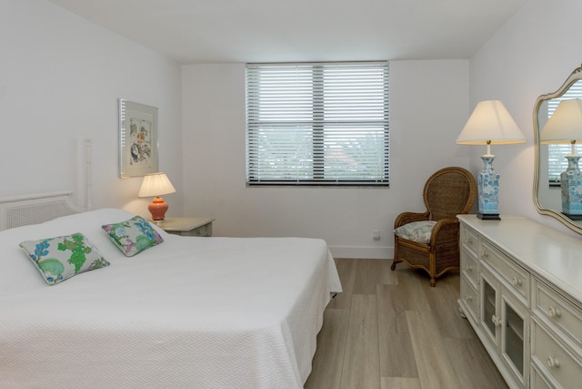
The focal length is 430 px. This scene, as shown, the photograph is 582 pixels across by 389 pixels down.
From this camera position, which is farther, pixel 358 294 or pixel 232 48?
pixel 232 48

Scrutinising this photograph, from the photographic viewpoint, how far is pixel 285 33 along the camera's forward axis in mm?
4055

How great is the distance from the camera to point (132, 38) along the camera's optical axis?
4.22 meters

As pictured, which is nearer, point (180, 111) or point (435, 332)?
point (435, 332)

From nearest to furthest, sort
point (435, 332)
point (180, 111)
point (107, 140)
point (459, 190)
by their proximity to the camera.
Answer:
point (435, 332) → point (107, 140) → point (459, 190) → point (180, 111)

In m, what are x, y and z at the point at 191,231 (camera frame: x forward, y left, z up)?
(4.13, 0.95, -0.36)

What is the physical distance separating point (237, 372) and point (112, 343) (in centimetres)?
55

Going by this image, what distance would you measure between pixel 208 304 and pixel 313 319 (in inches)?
28.5

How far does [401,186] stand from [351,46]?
1739mm

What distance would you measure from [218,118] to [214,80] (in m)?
0.48

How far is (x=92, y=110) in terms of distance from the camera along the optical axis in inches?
144

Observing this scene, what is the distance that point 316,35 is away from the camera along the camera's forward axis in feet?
13.4

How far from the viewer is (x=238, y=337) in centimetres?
173

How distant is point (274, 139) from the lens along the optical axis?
541 cm

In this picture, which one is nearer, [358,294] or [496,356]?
[496,356]

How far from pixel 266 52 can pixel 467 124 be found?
2.43 m

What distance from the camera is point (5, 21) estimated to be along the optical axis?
281 centimetres

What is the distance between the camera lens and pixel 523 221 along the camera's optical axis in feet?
10.0

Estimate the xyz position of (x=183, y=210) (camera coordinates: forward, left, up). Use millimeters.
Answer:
(5551, 1385, -210)

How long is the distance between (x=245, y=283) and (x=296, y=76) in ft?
11.9

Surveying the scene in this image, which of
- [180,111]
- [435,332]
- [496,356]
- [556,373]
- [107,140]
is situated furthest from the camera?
[180,111]

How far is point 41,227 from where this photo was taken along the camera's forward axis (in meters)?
2.69

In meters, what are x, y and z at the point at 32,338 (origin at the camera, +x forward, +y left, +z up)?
(1.86, 1.12, -0.62)
